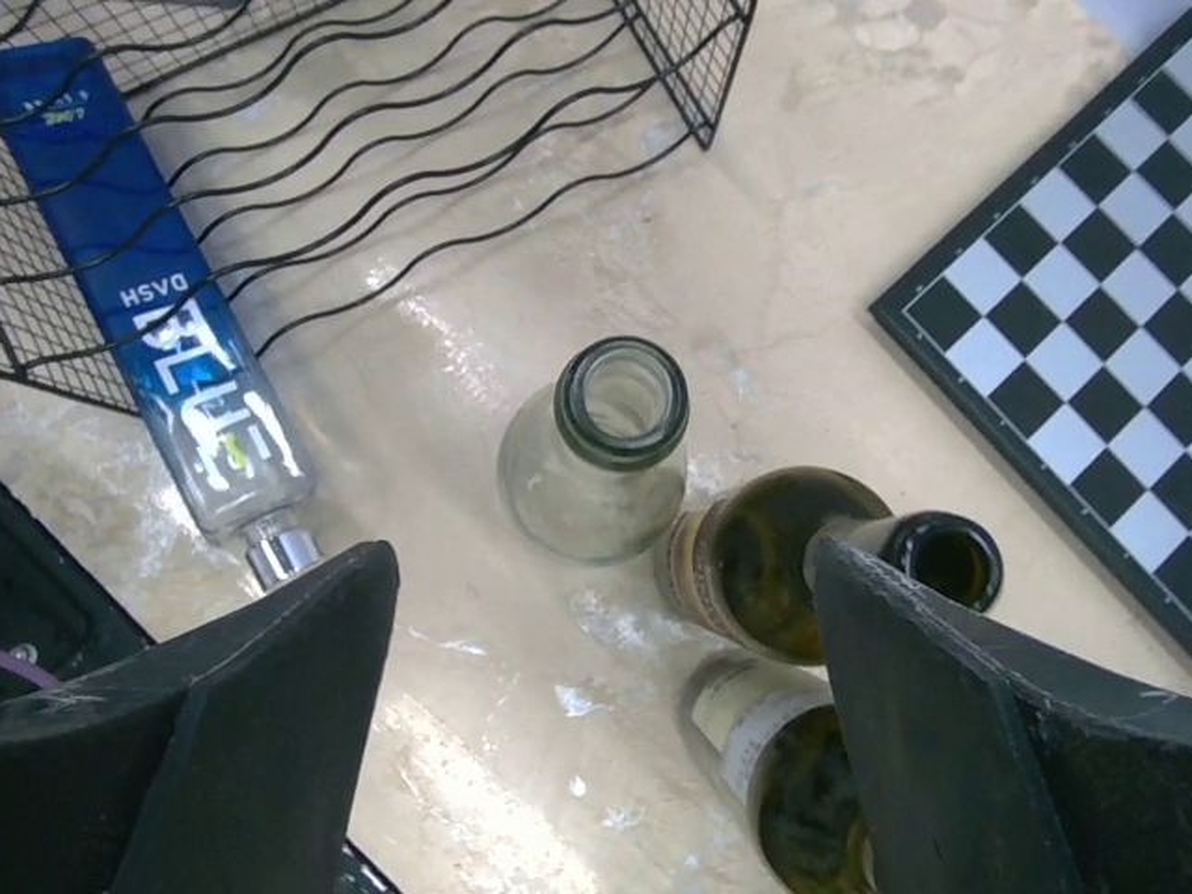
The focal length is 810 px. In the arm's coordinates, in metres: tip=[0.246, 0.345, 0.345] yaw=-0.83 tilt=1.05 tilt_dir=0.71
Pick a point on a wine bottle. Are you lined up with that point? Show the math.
Wine bottle: at (734, 548)
Going straight down, the gripper lands at: (571, 634)
Error right in the image ≈ 0.056 m
Error up in the image ≈ 0.027 m
Image right, in the arm's axes = (cos(yaw), sin(yaw)) = (cos(-0.83), sin(-0.83)) = (0.675, -0.738)
Image up, in the arm's axes = (-sin(yaw), cos(yaw)) = (0.738, 0.675)
Move = error right · image right + error up · image up = 0.056 · (0.675, -0.738) + 0.027 · (0.738, 0.675) = (0.058, -0.023) m
New position = tip + move = (0.246, 0.345) + (0.058, -0.023) = (0.304, 0.322) m
Length of the move = √(0.058² + (-0.023)²) = 0.062 m
Lined up (within 0.02 m)? 0.062 ≥ 0.02, so no
